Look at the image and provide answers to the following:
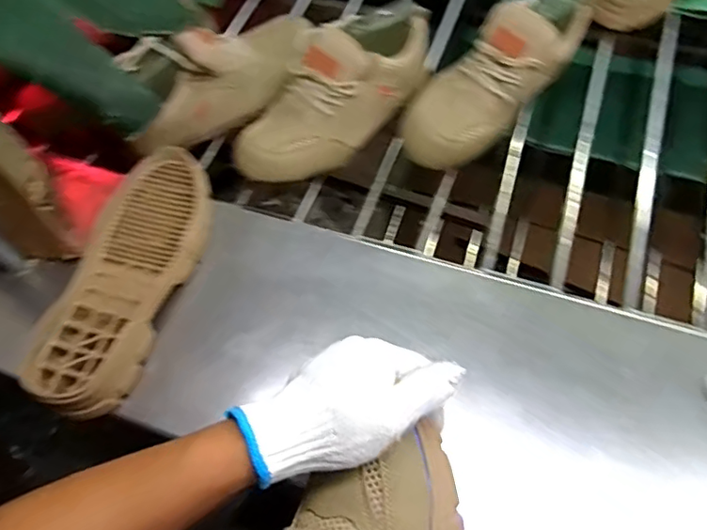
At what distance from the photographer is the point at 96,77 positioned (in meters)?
0.56

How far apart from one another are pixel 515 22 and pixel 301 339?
15.46 inches

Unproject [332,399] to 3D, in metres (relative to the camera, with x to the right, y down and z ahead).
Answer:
(-0.014, 0.087, 0.364)

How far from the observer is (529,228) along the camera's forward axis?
957mm

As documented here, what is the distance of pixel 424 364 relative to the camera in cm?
38.2

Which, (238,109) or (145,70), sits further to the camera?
(238,109)

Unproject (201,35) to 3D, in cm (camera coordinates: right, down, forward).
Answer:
(-16.3, -24.6, 60.2)

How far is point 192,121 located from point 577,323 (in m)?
0.46

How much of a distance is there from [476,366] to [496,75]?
30.7 centimetres

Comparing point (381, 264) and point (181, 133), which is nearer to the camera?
point (381, 264)

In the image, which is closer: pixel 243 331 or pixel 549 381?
pixel 549 381

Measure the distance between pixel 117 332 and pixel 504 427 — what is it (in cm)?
34.5

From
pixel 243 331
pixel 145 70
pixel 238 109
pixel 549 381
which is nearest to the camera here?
pixel 549 381

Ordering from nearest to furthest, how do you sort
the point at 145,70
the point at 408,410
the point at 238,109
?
the point at 408,410
the point at 145,70
the point at 238,109

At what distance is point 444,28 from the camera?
2.465 ft

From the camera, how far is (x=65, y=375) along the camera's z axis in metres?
0.48

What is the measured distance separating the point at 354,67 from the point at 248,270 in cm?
24.1

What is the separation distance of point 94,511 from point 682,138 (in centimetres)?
103.4

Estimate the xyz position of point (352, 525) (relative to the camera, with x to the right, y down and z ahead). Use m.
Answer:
(-0.001, 0.164, 0.354)

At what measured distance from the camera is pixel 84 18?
1.820 feet

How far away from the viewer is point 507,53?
1.967ft

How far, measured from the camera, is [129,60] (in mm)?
594

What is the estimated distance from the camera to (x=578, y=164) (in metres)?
0.64
